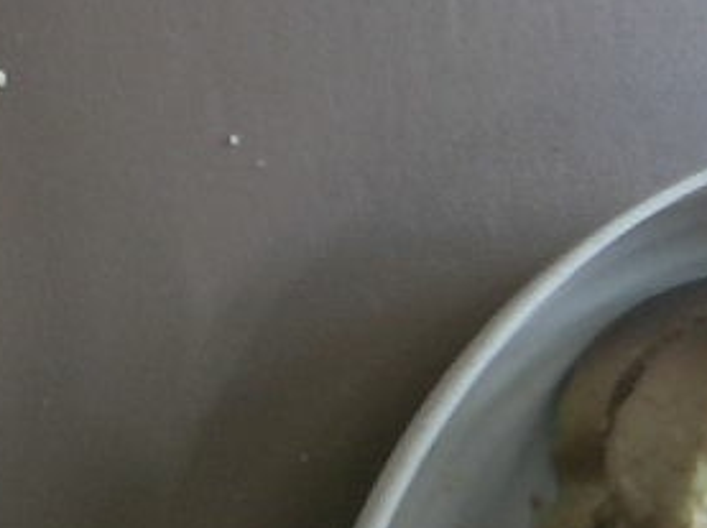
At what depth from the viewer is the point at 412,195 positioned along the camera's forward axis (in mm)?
182

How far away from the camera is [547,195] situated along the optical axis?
0.629 feet

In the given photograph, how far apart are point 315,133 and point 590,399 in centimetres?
5.6

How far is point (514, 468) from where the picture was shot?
0.182 metres

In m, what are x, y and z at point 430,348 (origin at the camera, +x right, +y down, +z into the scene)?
(0.012, 0.013, 0.184)

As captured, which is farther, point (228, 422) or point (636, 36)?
point (636, 36)

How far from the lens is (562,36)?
0.193 metres

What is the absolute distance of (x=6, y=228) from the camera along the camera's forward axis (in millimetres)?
157

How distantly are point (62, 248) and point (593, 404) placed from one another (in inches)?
3.15

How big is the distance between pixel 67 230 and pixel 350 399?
4.9 cm

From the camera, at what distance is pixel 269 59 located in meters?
0.172

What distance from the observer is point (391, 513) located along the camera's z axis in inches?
6.63

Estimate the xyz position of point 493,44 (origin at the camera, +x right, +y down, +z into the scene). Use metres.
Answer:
(0.022, -0.034, 0.187)

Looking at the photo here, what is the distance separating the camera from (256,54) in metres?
0.171

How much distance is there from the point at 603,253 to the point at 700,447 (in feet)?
0.114

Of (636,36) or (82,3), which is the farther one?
(636,36)

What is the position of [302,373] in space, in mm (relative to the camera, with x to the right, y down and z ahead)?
(-8, 16, 175)

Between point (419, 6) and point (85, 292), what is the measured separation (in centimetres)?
6.7

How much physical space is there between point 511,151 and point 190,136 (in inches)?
2.08

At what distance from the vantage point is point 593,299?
18.5 cm
